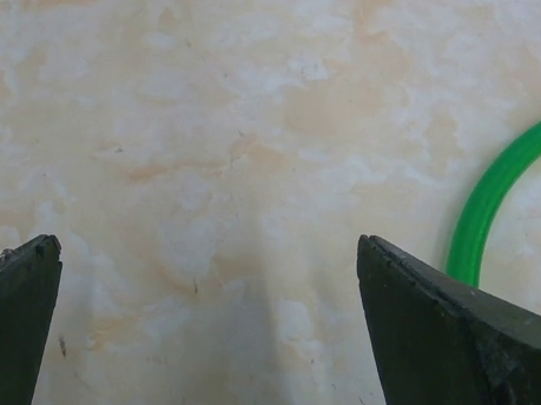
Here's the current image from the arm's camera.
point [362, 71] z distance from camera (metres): 0.26
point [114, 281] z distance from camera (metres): 0.20
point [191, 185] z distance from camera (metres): 0.23
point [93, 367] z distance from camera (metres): 0.19
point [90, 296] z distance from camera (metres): 0.20
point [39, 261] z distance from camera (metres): 0.13
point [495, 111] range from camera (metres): 0.26
